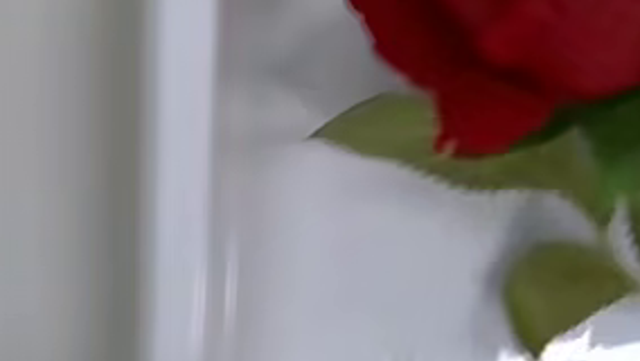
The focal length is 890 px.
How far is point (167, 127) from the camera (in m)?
0.199
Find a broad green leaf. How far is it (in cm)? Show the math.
Location: (548, 292)
Edge pixels: (509, 319), (608, 252)
Size in pixels = sqrt((608 - 509)^2 + (319 - 252)^2) = 120 px
True size ≈ 3.2 cm
Depth = focal length * true size / size in pixels = 890 * 3.2 / 120 = 23.7 cm
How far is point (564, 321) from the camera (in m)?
0.242
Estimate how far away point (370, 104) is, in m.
0.229
